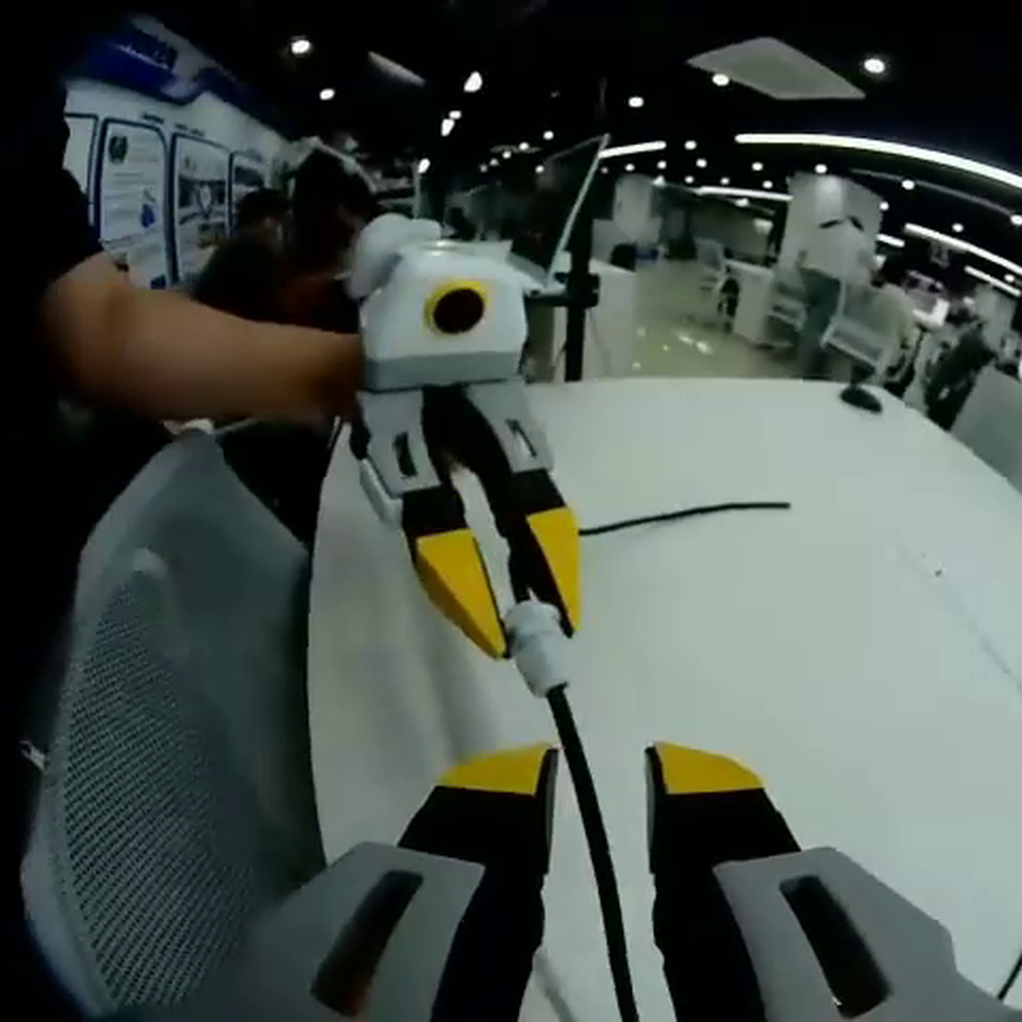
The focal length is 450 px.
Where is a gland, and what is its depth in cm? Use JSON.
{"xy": [535, 635], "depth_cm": 14.7}
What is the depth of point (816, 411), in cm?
71.1
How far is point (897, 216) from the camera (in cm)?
305.9
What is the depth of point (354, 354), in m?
0.251
